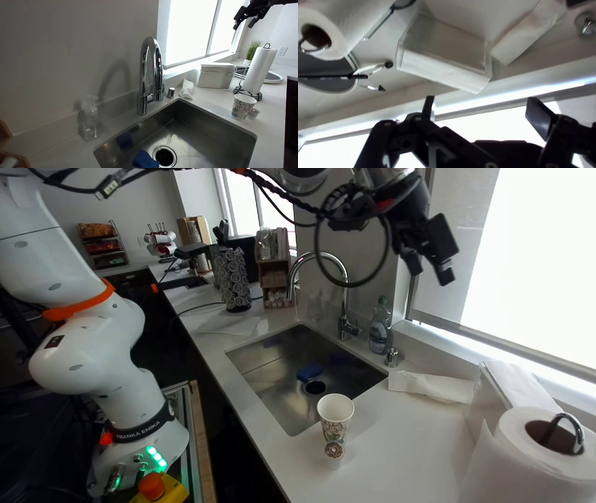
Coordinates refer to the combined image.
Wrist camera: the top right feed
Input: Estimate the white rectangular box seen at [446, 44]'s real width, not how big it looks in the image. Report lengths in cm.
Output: 26.0 centimetres.
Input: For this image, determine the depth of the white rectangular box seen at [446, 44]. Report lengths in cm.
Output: 48.2 centimetres.
